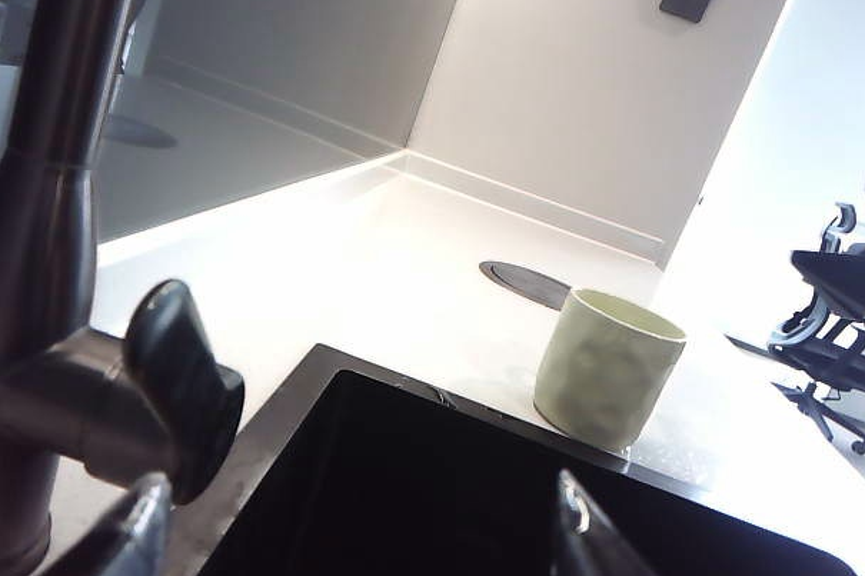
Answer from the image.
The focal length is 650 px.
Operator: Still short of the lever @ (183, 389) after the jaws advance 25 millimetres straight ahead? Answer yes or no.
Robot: Yes.
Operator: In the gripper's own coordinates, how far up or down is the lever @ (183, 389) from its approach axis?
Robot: Down: 27 millimetres.
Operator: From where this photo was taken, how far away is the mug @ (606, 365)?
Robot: Approx. 456 millimetres.
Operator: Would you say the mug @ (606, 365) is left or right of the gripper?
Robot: Right.
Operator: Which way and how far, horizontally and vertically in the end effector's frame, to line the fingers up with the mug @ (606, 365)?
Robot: Right: 136 millimetres / down: 218 millimetres.
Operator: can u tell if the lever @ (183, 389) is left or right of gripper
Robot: Left.
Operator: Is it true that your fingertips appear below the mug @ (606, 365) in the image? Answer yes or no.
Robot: Yes.
